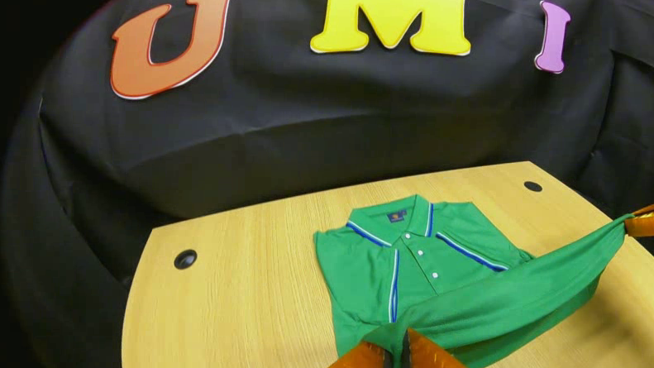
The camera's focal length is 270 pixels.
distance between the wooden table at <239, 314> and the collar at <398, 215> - 34.3 centimeters
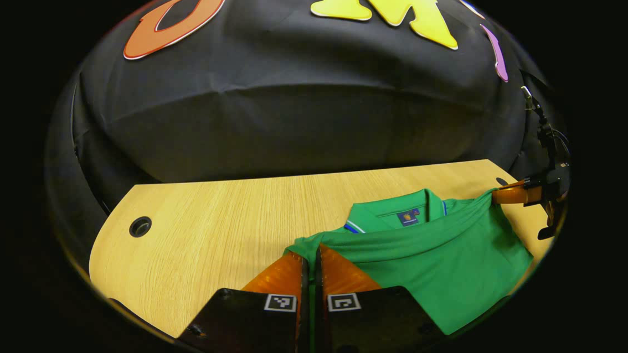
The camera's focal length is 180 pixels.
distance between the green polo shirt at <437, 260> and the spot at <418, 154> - 28.3 centimeters
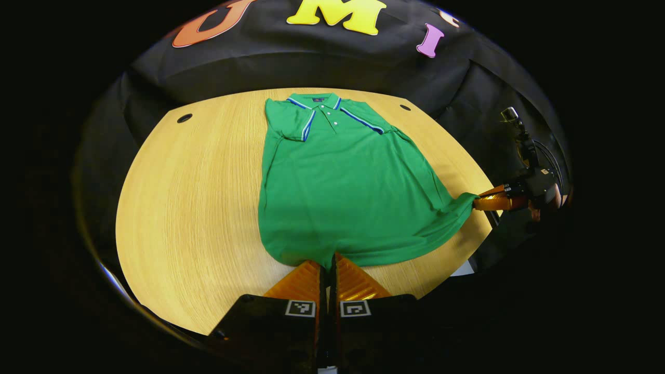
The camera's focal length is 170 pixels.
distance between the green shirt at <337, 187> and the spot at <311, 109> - 27.0 centimeters
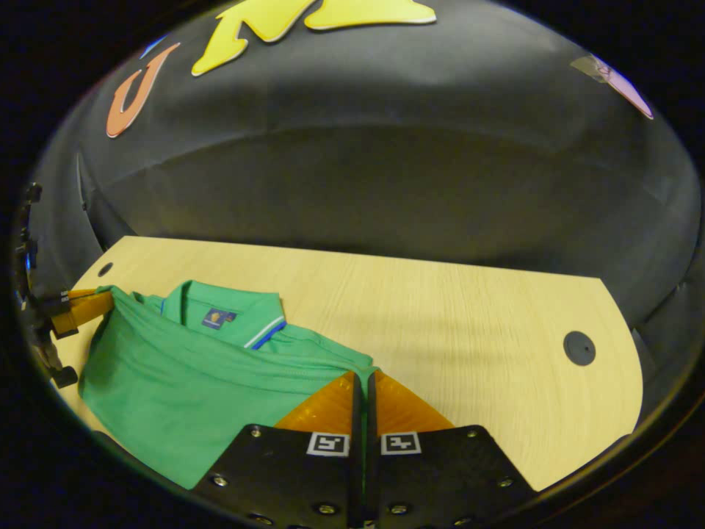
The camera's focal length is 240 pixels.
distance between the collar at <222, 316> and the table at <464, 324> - 25.9 centimeters
